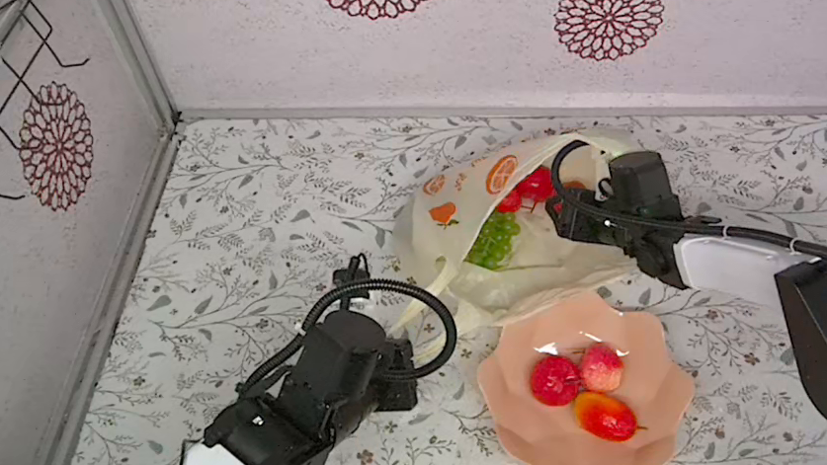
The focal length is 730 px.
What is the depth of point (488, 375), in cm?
89.6
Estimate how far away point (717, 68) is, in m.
1.220
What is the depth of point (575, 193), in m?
0.916
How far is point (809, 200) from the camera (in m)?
1.130
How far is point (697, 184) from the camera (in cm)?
115.1
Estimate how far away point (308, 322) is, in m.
0.622
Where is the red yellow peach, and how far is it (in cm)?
(604, 368), 88.5 cm
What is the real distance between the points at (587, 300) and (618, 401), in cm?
12.9
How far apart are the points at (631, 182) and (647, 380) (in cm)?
26.1
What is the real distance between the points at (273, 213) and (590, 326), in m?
0.502
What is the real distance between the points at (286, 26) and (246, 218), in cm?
30.3
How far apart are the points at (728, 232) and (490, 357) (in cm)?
34.5
